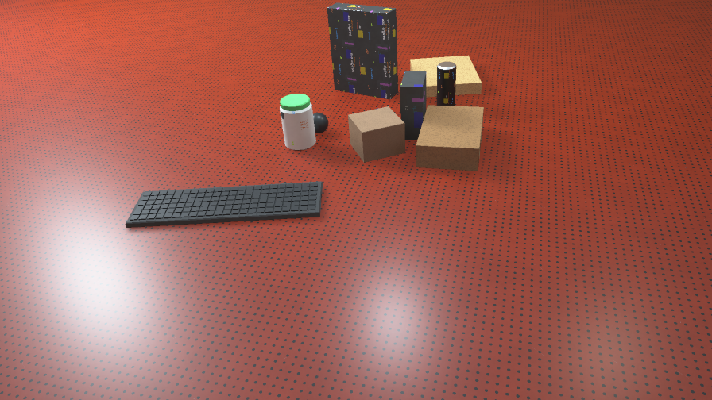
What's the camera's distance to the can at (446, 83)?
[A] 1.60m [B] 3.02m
[A] 1.60m
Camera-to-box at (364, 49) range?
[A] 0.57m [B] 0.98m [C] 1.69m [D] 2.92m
[C] 1.69m
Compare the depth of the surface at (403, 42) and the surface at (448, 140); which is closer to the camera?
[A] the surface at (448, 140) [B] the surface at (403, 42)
[A] the surface at (448, 140)
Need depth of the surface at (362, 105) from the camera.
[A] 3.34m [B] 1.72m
[B] 1.72m
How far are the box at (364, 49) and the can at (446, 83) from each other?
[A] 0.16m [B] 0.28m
[B] 0.28m
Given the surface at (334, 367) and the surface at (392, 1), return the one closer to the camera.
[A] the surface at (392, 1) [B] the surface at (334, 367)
[B] the surface at (334, 367)
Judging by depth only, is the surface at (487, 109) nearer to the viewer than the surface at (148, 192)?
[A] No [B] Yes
[A] No
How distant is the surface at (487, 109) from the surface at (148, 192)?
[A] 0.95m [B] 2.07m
[A] 0.95m
